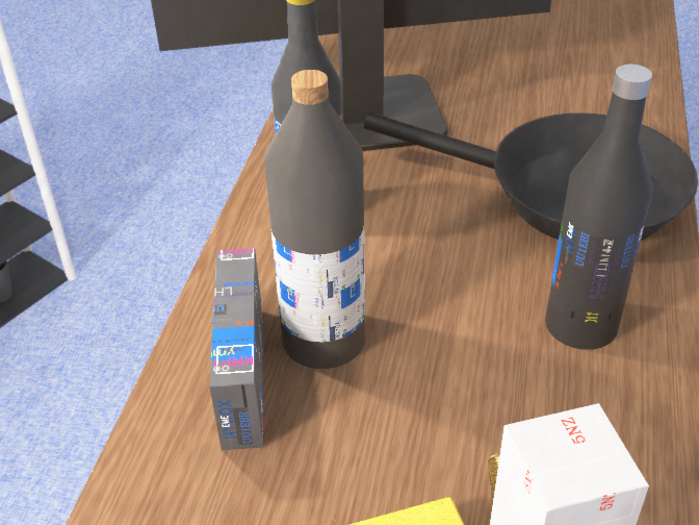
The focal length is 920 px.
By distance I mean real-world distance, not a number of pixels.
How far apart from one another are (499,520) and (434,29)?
97.5 cm

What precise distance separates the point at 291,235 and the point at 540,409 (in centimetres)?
29.7

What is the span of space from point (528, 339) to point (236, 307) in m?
0.311

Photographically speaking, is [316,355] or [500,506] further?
[316,355]

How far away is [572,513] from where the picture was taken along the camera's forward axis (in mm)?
583

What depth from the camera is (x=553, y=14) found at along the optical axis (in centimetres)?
150.5

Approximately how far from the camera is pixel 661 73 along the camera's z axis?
4.459 feet

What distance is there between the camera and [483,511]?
813 millimetres

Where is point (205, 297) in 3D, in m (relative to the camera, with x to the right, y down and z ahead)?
(-0.160, 0.039, 1.023)

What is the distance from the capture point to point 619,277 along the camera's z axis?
891mm

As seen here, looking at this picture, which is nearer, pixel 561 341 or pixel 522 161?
pixel 561 341

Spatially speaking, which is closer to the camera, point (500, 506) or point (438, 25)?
point (500, 506)

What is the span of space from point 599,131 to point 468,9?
23.3 cm

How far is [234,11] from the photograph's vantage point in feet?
3.779

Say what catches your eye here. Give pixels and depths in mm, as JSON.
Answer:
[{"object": "monitor", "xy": [355, 46], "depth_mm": 1182}, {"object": "box", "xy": [237, 351], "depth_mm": 836}, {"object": "bottle", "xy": [317, 228], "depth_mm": 818}]

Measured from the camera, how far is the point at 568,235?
0.882 m

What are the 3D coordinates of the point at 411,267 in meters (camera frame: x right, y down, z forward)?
(0.071, 0.005, 1.054)

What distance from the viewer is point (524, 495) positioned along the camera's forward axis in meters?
0.610
